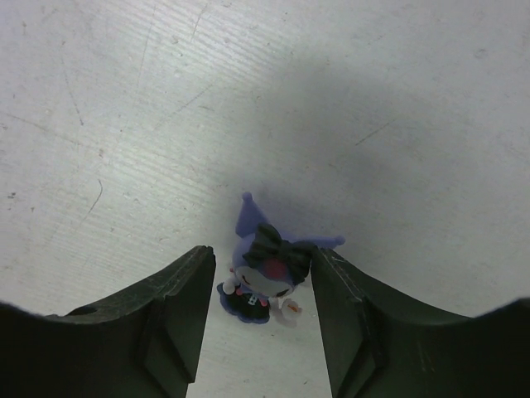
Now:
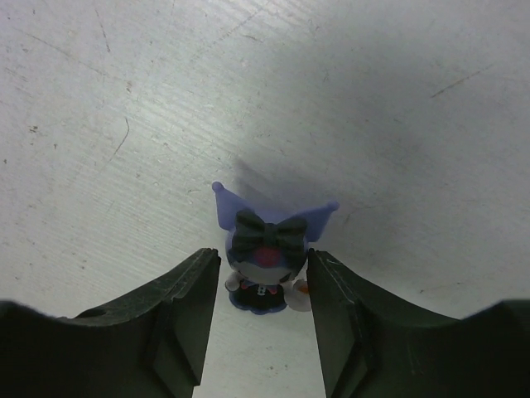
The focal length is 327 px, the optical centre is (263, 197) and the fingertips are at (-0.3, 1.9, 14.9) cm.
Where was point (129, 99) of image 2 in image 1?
[102, 163]
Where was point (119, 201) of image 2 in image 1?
[95, 254]
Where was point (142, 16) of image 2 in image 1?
[111, 95]
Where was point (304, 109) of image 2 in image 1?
[254, 161]
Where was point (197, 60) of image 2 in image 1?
[160, 127]
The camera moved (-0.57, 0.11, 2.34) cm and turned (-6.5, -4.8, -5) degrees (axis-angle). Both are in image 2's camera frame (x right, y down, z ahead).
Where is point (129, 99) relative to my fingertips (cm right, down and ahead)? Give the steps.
In image 1: (102, 163)
Lens distortion: small
Corrected for the turn = (102, 163) rotated by (6.5, 4.8, 5) degrees = (137, 114)
Disparity in y = 114 - 99 = 15 px
Pixels from centre = 114 - 197 = -83 px
Depth = (focal length * move down - pixels from centre * move ahead) / disparity = (327 * 0.11 - (-83) * 2.34) / 15 = (35.97 - (-194.22)) / 15 = 230.19 / 15 = 15.3 cm
Right of the camera = (x - centre x) * depth / focal length = (129 - 263) * 15.3 / 327 = -6.3 cm
Down from the camera = (y - centre y) * depth / focal length = (99 - 197) * 15.3 / 327 = -4.6 cm
Offset = (right, down, depth) - fingertips = (-6.3, -4.6, 15.3) - (-0.3, 1.9, 14.9) = (-6.0, -6.5, 0.4) cm
Between the fingers? no
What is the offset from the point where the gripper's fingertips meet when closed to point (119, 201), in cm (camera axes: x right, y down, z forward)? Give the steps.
In image 1: (95, 254)
Lens distortion: small
Corrected for the turn = (95, 254) rotated by (6.5, 4.8, 5) degrees = (127, 202)
Disparity in x = 127 - 119 = 8 px, too small to triangulate
Estimated depth ~ 17.1 cm
Right of the camera = (x - centre x) * depth / focal length = (119 - 263) * 17.1 / 327 = -7.5 cm
Down from the camera = (y - centre y) * depth / focal length = (201 - 197) * 17.1 / 327 = 0.2 cm
Offset = (right, down, depth) - fingertips = (-7.5, 0.2, 17.1) - (-0.3, 1.9, 14.9) = (-7.2, -1.7, 2.2) cm
Between the fingers? no
